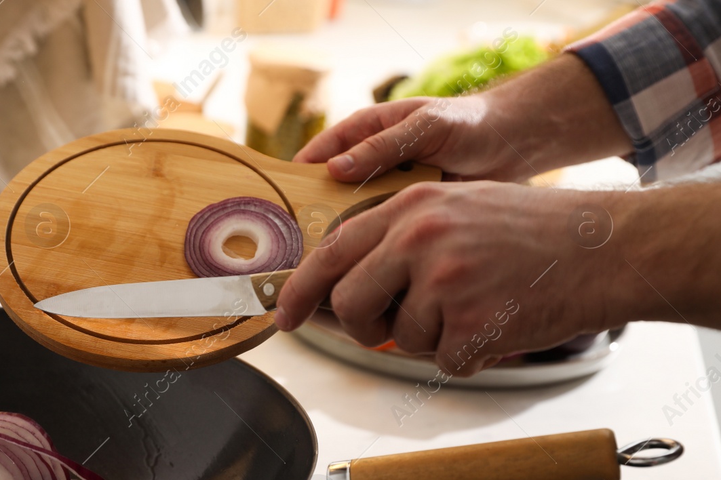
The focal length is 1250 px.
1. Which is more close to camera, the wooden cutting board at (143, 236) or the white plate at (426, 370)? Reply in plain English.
Depth-wise, of the wooden cutting board at (143, 236) and the white plate at (426, 370), the nearer is the wooden cutting board.
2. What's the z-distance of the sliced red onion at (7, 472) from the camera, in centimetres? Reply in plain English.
From where the picture was taken, the sliced red onion at (7, 472) is about 58.6 centimeters away.
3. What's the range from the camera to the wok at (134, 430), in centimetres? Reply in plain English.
As far as I can tell, the wok at (134, 430) is 67.2 centimeters from the camera.
